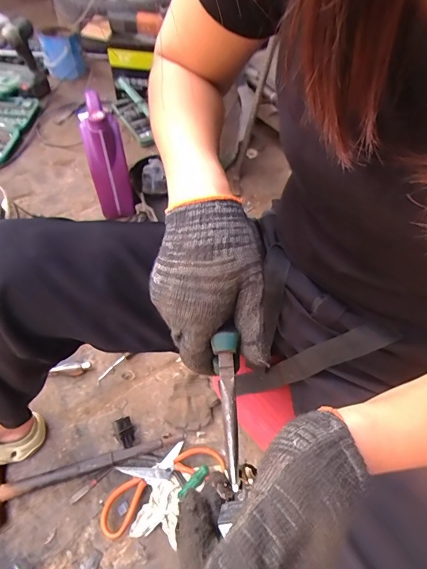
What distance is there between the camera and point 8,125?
115.8 cm

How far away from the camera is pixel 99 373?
75.5cm

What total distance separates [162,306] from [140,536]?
531 mm

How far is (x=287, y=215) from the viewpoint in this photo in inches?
16.67

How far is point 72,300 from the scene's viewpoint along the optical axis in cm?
34.2

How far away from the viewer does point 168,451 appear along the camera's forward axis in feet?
2.184

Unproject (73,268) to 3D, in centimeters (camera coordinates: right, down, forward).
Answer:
(-13.5, -1.5, 33.8)

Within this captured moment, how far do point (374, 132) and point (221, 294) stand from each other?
132 millimetres

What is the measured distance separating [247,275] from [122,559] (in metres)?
0.587

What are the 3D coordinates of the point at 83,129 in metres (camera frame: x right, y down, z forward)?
(-0.311, -0.371, 0.842)

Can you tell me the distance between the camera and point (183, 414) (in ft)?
2.321

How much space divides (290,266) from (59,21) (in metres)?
1.797

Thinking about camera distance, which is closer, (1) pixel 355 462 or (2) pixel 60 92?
(1) pixel 355 462

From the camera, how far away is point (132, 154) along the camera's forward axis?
1287 millimetres

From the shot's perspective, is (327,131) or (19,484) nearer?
(327,131)

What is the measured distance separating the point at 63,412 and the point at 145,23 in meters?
1.308

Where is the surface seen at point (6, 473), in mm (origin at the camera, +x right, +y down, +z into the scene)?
(-371, 340, 633)

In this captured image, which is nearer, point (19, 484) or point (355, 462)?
point (355, 462)

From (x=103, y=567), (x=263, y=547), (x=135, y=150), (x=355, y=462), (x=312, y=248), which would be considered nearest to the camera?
(x=263, y=547)

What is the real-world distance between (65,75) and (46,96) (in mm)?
129

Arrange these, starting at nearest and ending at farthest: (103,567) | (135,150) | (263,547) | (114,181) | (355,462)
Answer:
1. (263,547)
2. (355,462)
3. (103,567)
4. (114,181)
5. (135,150)

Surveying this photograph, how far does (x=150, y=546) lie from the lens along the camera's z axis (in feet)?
1.926

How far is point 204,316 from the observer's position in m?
0.244
